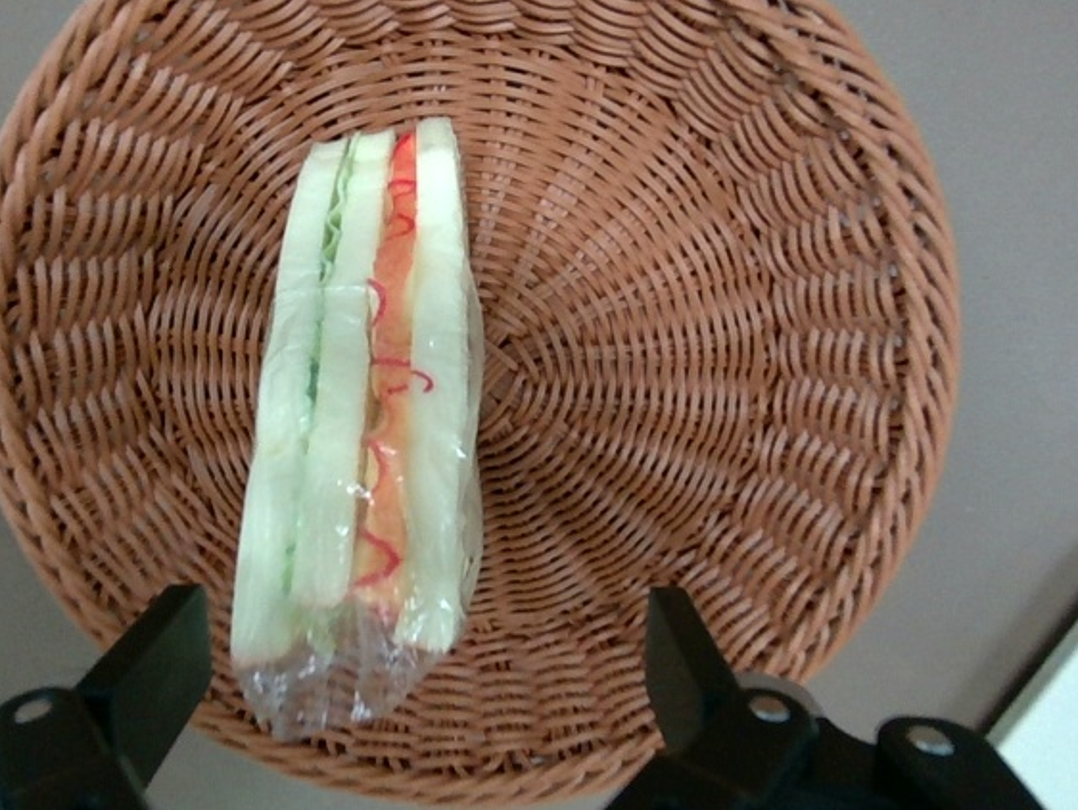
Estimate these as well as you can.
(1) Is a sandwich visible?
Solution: Yes
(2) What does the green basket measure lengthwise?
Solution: This photo doesn't show any green basket.
